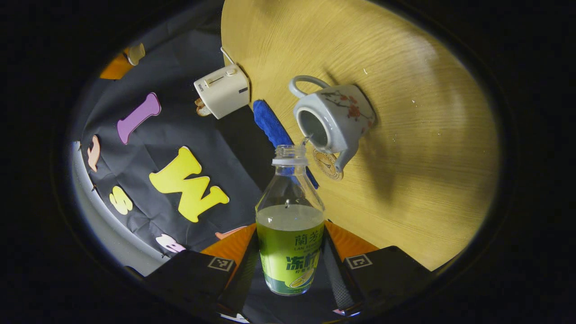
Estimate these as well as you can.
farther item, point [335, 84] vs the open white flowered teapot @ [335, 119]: point [335, 84]
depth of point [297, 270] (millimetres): 89
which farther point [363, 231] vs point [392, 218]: point [363, 231]
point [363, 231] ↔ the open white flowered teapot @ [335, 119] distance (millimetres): 397
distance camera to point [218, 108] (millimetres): 358
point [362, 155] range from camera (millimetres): 185
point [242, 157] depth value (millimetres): 526
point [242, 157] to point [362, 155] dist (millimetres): 441
